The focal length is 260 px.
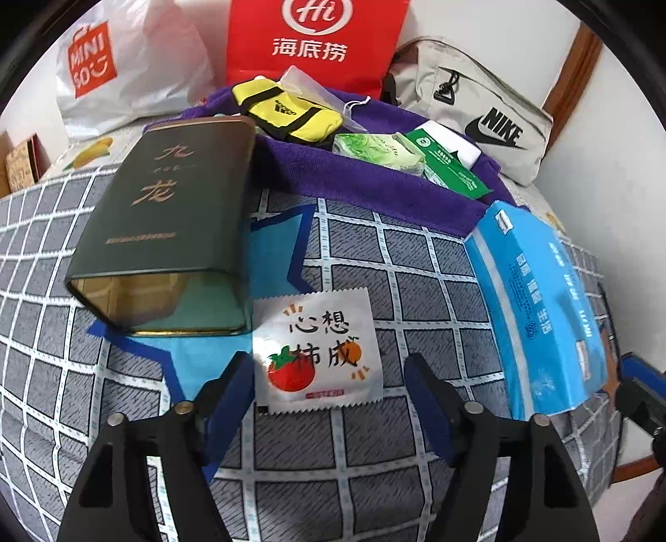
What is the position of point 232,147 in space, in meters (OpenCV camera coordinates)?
(-0.049, -0.072, 0.109)

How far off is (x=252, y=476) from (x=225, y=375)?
51 mm

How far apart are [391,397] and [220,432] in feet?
0.287

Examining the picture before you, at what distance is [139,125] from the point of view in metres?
0.217

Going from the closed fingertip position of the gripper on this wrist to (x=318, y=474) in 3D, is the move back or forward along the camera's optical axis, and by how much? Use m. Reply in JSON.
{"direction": "back", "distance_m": 0.036}

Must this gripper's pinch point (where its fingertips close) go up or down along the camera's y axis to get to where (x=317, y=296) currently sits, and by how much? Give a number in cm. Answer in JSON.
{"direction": "up", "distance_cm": 3.1}

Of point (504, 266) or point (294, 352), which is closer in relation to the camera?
point (294, 352)

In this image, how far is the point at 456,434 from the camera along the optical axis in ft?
0.202

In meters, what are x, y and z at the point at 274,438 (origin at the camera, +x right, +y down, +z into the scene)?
(-0.025, 0.068, 0.101)

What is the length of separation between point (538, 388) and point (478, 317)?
7.2 centimetres

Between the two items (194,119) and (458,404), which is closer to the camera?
(458,404)

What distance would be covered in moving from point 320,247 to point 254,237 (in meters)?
0.043

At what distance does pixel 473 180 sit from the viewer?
0.690 feet

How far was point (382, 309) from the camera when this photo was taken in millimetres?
149

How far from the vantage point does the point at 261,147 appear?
5.84 inches

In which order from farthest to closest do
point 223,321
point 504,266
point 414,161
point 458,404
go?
point 414,161 → point 504,266 → point 223,321 → point 458,404

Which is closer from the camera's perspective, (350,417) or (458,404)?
(458,404)

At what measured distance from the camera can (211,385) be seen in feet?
0.266

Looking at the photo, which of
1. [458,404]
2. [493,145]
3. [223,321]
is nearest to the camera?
[458,404]

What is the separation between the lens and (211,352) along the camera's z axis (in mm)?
117

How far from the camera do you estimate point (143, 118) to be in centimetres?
22.3

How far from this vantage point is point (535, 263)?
0.417 feet

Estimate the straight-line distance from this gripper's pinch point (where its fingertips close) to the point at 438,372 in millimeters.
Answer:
67

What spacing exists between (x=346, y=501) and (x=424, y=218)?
0.200 m

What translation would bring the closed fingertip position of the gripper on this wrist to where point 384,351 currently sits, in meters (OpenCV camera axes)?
(0.031, -0.001, 0.005)

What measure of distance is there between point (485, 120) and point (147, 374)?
0.481 meters

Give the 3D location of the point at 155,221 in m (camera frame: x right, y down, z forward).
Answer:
(-0.064, -0.025, 0.076)
